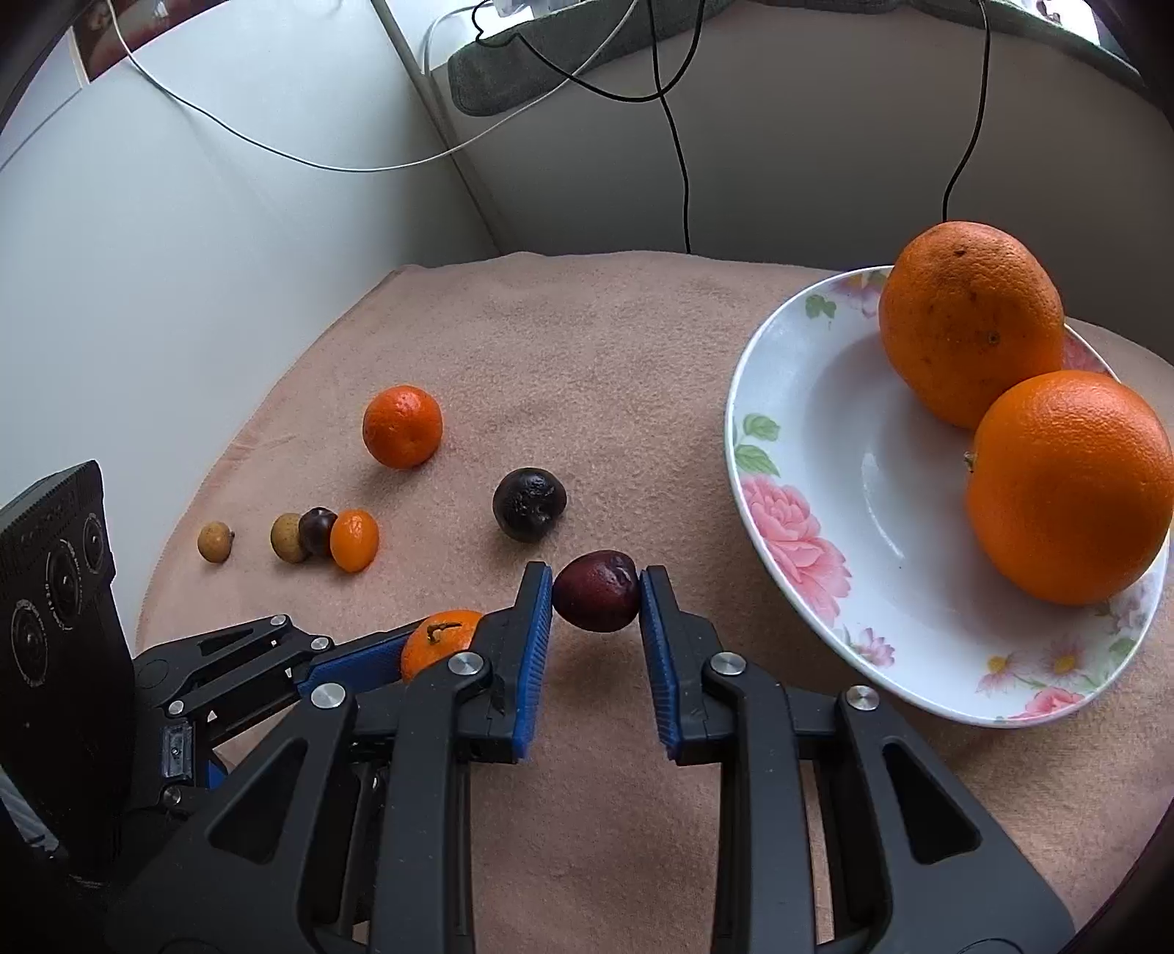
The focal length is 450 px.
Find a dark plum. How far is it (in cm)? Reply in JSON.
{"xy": [596, 588], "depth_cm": 11.4}
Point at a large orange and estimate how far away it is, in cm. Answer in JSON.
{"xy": [952, 339], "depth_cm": 10.1}
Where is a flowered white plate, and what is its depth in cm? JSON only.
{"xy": [845, 478], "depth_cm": 13.1}
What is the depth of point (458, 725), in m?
0.07
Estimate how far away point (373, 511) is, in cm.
20.8
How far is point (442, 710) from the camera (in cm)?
6.4
